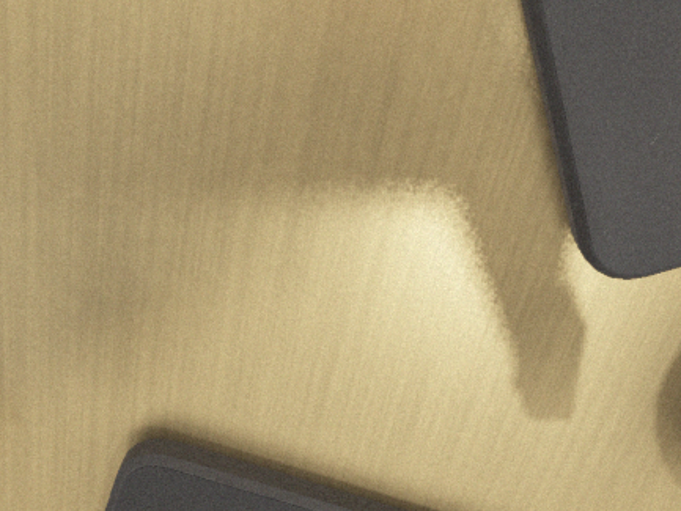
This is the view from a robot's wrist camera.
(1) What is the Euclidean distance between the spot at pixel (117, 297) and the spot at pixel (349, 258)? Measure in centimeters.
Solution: Approx. 5 centimeters.
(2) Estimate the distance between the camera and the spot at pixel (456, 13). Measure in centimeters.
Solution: Approx. 12 centimeters.
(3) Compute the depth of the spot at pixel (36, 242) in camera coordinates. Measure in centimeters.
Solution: Approx. 14 centimeters.
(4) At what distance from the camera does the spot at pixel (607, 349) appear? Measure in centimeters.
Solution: Approx. 15 centimeters.
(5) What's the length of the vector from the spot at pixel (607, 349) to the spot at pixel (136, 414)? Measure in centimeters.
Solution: Approx. 10 centimeters.
